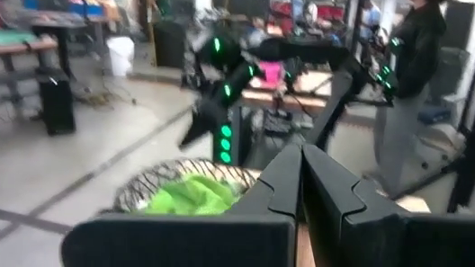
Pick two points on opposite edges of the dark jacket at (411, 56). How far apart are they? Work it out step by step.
Actual size ≈ 60.1 cm
Opposite edges: (402, 98), (423, 6)
Size in the image = √((423 - 402)² + (98 - 6)²) = 94 px
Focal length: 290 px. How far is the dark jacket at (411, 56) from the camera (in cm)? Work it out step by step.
Distance = focal length × actual size / size in the image = 290 × 60.1 / 94 = 185.4 cm
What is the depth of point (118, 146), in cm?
283.0
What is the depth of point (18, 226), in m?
1.770
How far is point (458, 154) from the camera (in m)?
0.640
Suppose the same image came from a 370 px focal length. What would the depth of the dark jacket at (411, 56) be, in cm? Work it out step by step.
Distance = focal length × actual size / size in the image = 370 × 60.1 / 94 = 236.6 cm
